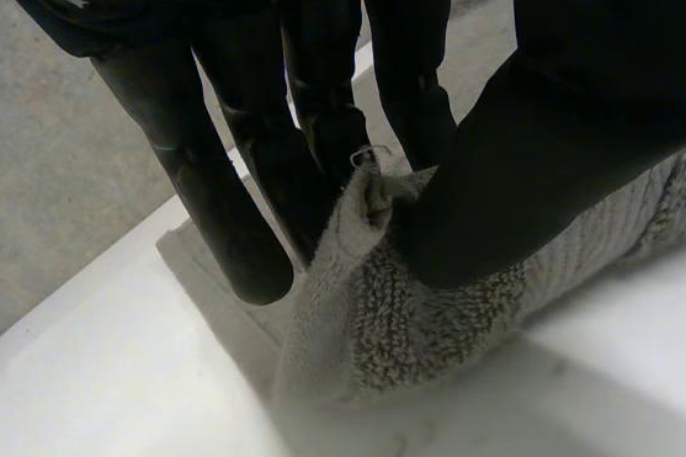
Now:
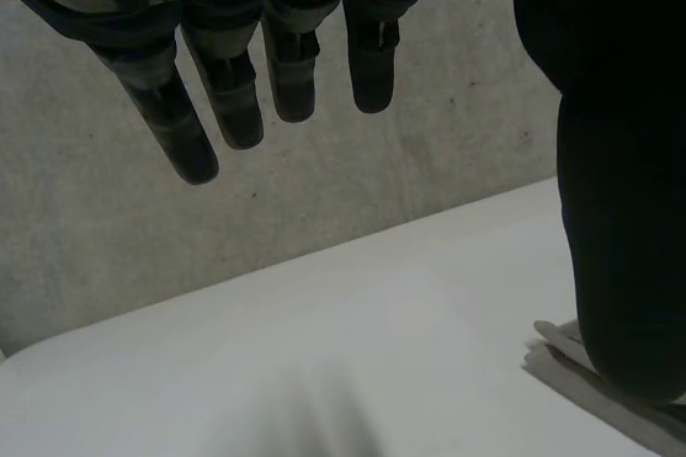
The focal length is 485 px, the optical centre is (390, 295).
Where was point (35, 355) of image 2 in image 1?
[5, 343]
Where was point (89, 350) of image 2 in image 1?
[61, 311]
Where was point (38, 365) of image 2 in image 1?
[15, 346]
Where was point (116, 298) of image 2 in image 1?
[61, 260]
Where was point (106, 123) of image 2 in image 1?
out of view
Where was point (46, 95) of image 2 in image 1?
out of view
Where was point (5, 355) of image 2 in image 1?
out of view
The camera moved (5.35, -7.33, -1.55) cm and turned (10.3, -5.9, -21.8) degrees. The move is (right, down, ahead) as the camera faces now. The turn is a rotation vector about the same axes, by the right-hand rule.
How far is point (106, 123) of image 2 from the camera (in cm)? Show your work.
Match in image 1: out of view, so can't triangulate
Depth by eye ≈ 57.5 cm
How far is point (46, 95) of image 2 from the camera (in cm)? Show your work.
Match in image 1: out of view, so can't triangulate
Depth by eye ≈ 54.9 cm
